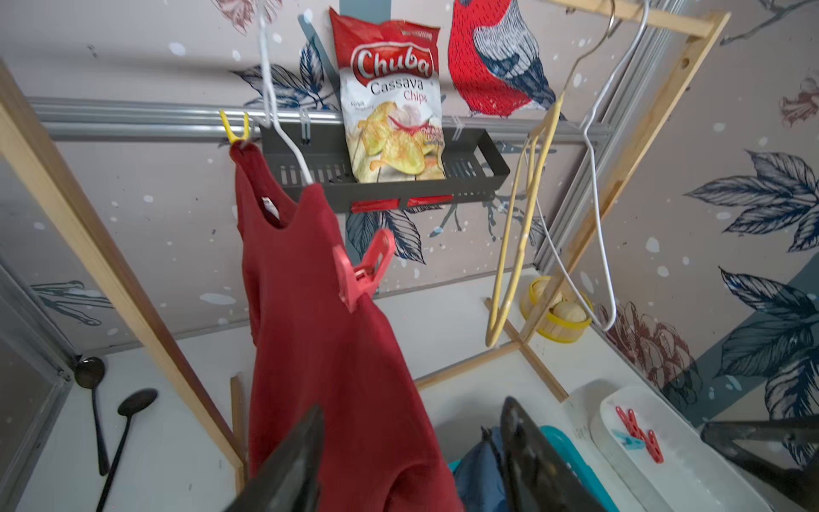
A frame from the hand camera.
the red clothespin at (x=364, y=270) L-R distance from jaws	21 mm left
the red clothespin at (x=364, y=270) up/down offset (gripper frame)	16 mm up
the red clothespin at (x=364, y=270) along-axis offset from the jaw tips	59 mm
